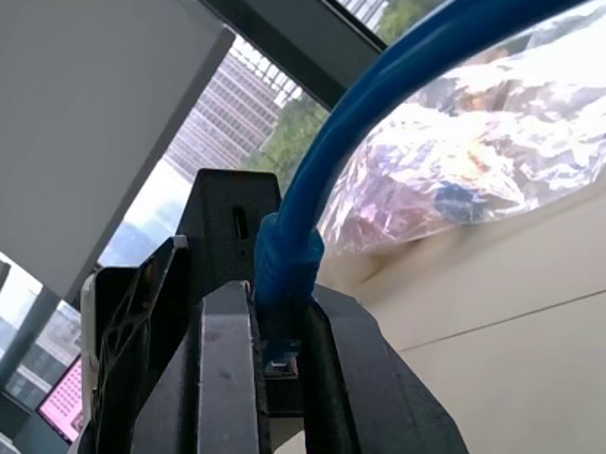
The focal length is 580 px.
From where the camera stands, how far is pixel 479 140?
504 mm

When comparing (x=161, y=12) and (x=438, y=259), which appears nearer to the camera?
(x=438, y=259)

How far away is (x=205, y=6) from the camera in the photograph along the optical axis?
42.28 inches

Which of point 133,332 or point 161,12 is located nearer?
point 133,332

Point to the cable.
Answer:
[357, 111]

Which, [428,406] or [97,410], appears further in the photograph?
[97,410]

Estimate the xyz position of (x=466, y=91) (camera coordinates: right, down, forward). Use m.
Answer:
(0.138, -0.116, 0.523)

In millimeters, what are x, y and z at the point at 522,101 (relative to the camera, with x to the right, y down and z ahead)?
(176, -101, 499)

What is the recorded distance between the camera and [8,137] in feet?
4.258

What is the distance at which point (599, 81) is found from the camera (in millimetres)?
466

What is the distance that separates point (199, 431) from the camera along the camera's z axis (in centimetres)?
6.0

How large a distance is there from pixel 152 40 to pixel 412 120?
2.432 ft

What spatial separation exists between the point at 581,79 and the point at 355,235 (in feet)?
0.699

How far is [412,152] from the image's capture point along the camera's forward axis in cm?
53.8

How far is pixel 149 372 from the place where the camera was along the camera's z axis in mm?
137

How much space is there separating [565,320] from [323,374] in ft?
1.013

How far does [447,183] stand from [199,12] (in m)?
0.756

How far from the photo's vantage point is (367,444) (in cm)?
6.2
